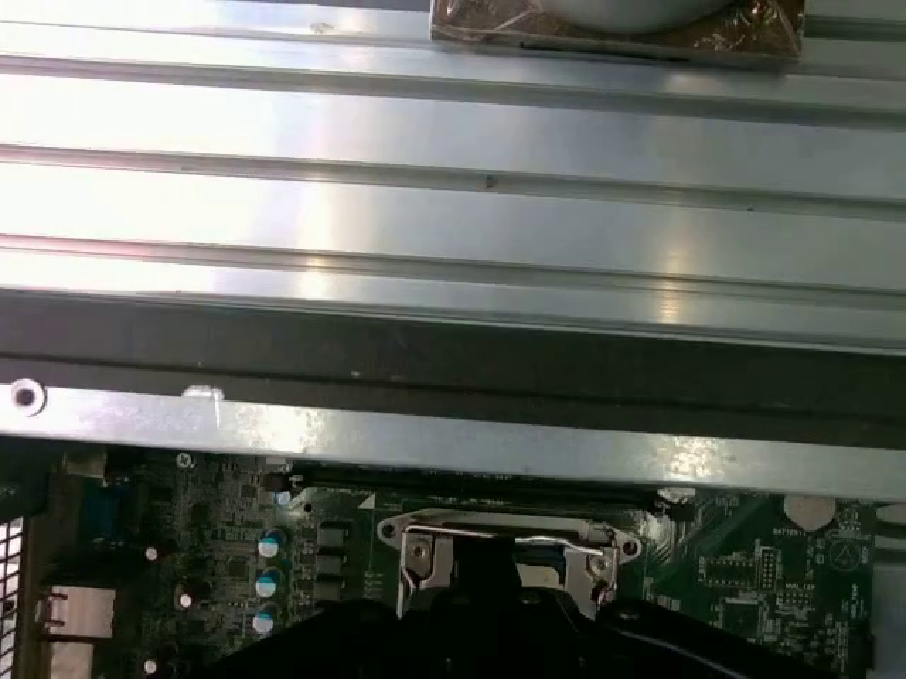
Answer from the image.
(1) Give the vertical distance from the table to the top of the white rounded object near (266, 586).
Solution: Its top is 1.3 inches up.
